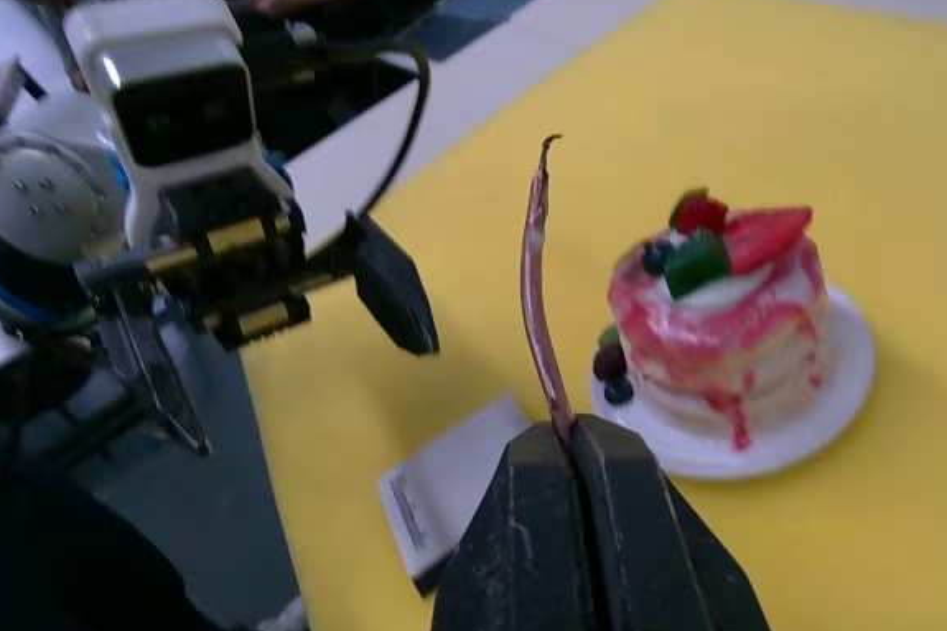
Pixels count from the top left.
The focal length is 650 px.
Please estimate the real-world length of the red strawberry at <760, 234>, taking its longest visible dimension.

~28 millimeters

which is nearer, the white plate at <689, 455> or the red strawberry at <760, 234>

The red strawberry

